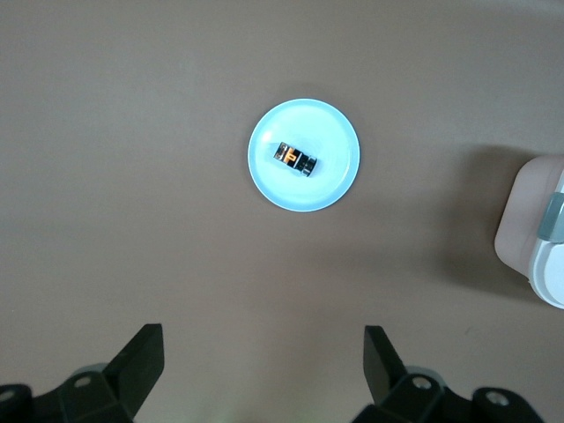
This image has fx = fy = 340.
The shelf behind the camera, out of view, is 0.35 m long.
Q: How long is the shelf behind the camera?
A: The shelf behind the camera is 0.35 m long.
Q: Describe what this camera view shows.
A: A light blue round plate sits on a plain grayish surface with a small, mostly black object with orange and white markings on it. Part of a pale container with a blue-gray clip is visible at the right edge. Two black gripper fingers reach in from the bottom of the view.
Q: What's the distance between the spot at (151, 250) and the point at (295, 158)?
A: 313 mm
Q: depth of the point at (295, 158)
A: 550 mm
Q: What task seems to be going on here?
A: Possibly picking up or placing a small object
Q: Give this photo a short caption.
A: Robot gripper facing a small object on a plate
